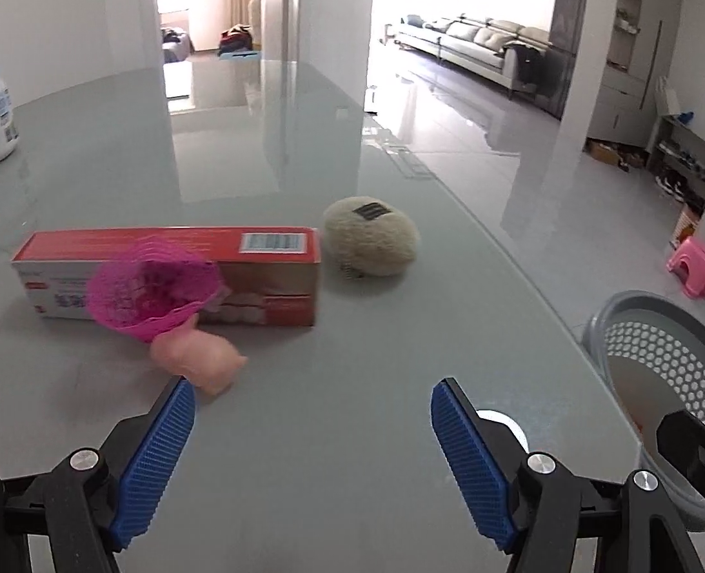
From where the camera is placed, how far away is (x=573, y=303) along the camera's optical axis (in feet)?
4.746

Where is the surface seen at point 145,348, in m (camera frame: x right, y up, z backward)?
(-0.127, -0.039, -0.219)

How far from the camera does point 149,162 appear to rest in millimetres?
406

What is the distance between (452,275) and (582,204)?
7.649ft

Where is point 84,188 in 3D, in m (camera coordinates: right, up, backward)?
(-0.296, 0.110, -0.358)

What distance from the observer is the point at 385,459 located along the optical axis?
18.9 cm

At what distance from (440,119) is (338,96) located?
2586mm

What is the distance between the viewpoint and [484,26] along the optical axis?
4.441 meters

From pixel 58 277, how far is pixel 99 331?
0.151ft

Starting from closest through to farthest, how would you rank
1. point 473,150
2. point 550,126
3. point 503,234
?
point 503,234 → point 473,150 → point 550,126

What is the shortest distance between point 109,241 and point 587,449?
321 mm

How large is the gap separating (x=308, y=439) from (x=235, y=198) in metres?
0.246

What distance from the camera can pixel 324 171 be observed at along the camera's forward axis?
0.414 metres

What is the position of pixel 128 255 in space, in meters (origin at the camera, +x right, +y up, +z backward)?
(-0.118, 0.016, -0.184)

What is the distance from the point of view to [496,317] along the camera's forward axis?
274mm

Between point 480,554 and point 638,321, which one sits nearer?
point 480,554

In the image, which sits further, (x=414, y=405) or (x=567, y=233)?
(x=567, y=233)

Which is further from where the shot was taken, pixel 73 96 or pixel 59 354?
pixel 73 96

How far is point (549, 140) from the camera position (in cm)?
295.2

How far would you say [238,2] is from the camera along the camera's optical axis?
14.097ft

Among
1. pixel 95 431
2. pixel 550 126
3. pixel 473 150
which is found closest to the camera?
pixel 95 431

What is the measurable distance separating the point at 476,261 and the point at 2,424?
14.42 inches

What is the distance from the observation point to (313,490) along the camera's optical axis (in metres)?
0.172
